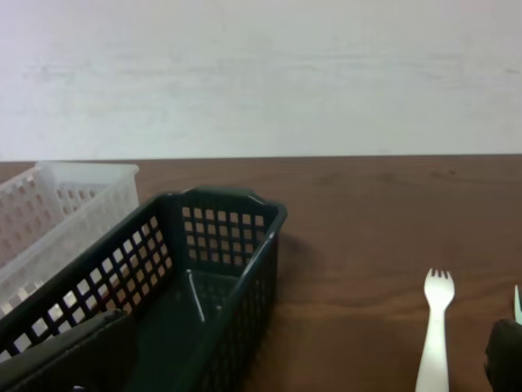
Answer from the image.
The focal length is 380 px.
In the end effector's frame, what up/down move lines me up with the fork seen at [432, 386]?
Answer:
down: 15.1cm
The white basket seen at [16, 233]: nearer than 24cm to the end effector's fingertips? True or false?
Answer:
false
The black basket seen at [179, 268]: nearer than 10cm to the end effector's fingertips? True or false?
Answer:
false
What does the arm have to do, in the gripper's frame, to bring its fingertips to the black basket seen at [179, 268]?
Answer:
left: 12.8cm, down: 13.5cm, forward: 23.6cm
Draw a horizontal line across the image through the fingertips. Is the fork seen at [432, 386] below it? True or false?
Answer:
true
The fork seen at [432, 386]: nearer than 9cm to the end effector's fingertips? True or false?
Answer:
false
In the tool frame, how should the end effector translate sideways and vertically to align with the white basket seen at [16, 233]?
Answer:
left: 28.8cm, down: 10.4cm
